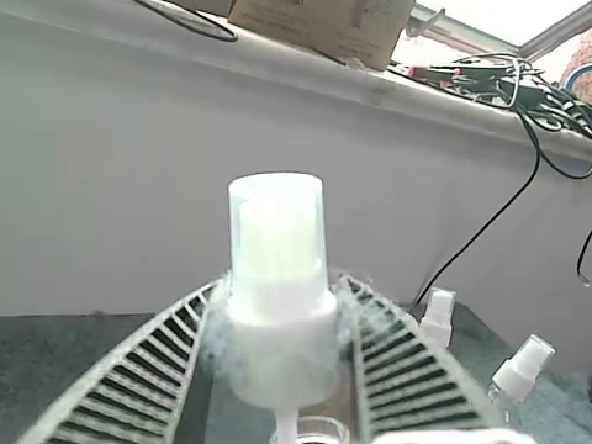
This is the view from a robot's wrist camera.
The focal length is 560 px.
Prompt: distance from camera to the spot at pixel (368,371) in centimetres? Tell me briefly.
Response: That's 10 centimetres.

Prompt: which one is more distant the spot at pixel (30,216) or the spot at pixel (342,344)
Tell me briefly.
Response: The spot at pixel (30,216), it's more distant.

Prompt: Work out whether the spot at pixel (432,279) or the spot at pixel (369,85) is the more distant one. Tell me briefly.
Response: I think the spot at pixel (432,279).

